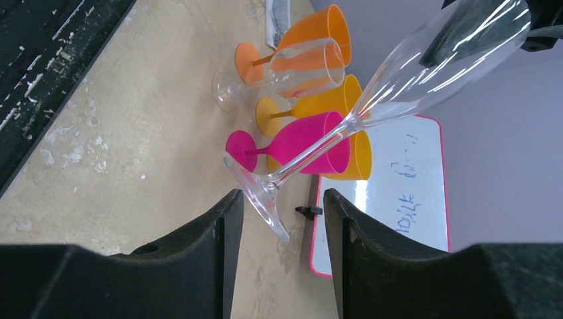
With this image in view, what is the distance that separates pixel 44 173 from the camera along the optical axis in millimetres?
248

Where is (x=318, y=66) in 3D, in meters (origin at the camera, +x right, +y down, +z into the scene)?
(0.036, -0.112, 0.331)

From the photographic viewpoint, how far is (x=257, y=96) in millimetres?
508

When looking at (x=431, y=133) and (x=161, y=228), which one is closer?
(x=161, y=228)

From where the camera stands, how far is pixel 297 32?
0.401m

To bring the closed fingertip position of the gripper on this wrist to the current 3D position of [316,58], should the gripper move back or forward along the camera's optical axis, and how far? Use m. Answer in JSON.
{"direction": "forward", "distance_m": 0.182}

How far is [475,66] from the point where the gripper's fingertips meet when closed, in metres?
0.145

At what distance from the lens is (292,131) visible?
1.229 feet

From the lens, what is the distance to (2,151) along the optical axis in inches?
8.89

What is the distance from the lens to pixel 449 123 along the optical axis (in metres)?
0.814

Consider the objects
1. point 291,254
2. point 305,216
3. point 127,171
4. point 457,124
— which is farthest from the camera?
point 457,124

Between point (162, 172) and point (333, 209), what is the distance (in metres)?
0.281

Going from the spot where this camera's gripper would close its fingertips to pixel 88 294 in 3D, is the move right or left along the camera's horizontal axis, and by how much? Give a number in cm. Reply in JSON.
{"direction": "left", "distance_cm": 2.4}

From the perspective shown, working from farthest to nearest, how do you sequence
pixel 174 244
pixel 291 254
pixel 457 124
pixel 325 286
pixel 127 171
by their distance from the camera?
pixel 457 124, pixel 325 286, pixel 291 254, pixel 127 171, pixel 174 244

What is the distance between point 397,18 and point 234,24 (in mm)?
490

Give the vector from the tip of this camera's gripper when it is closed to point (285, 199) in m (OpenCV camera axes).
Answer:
(-0.002, 0.052, 0.412)

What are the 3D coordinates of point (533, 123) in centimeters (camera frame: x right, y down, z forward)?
(60.7, -10.1, 70.1)

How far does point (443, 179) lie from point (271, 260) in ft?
1.445

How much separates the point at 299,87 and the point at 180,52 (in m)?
0.163

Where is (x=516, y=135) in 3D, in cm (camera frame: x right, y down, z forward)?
(57.2, -7.2, 70.8)

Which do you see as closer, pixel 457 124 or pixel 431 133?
pixel 431 133

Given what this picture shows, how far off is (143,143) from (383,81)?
267 millimetres

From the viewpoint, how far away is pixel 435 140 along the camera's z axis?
70.7 centimetres

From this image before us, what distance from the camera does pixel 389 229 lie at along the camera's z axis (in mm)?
92

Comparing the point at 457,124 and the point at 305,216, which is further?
the point at 457,124

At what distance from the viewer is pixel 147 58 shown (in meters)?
0.336

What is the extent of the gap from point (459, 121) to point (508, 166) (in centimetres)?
17.7
